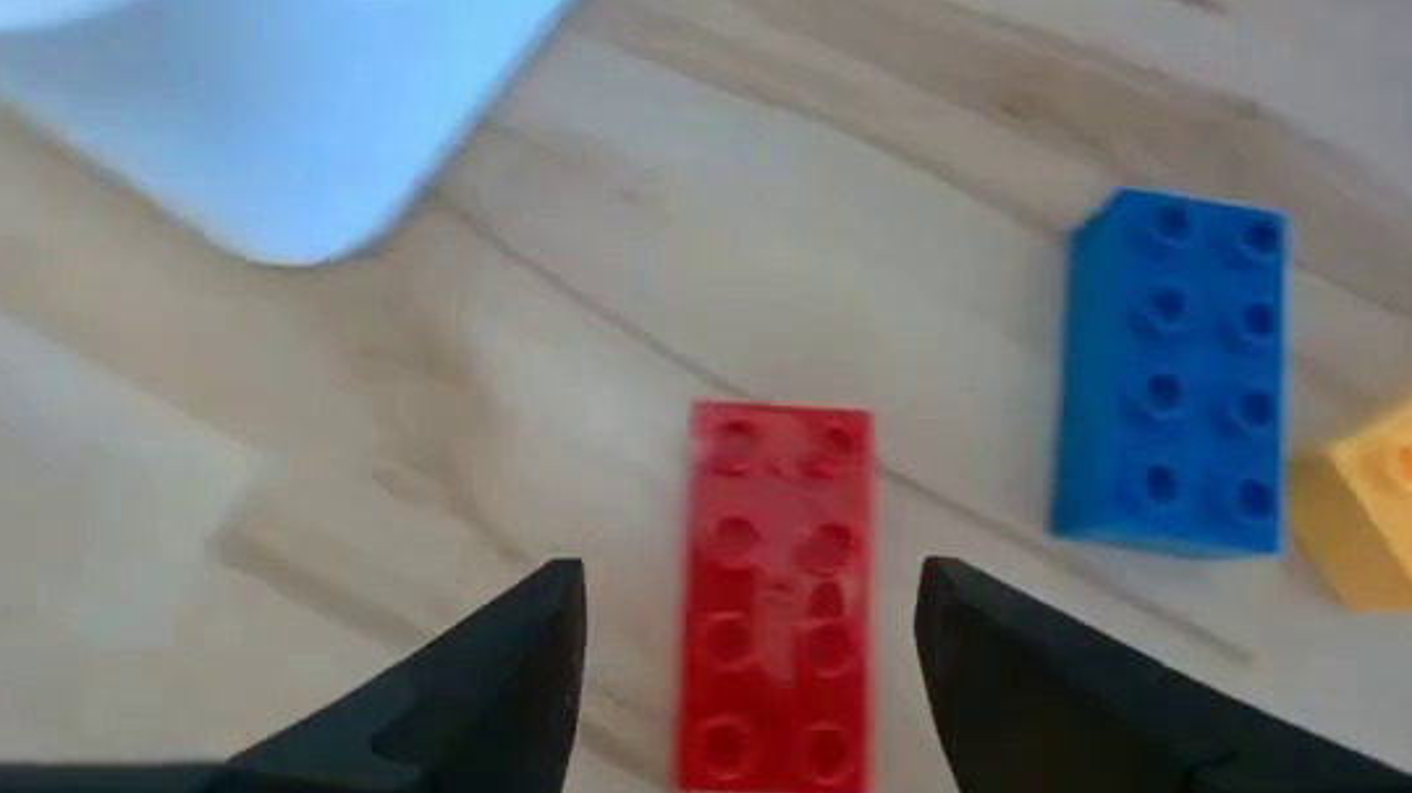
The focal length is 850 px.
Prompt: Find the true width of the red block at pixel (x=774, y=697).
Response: 2.9 centimetres

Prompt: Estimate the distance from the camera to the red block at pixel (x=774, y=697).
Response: 13.5 centimetres

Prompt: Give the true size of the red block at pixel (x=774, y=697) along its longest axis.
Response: 6.2 centimetres

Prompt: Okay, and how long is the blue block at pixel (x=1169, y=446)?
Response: 6.3 centimetres

